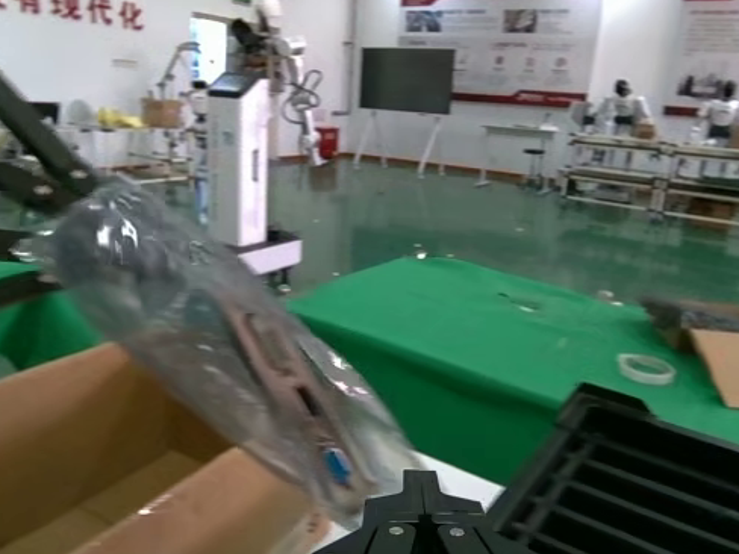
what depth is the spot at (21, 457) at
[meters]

Close to 0.55 metres.

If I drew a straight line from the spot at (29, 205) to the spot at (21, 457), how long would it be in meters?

My estimate is 0.39 metres.

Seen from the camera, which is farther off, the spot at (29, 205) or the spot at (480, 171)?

The spot at (480, 171) is more distant.

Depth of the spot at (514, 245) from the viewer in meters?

Maybe 4.72 metres.

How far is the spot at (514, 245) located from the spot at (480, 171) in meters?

2.78 metres

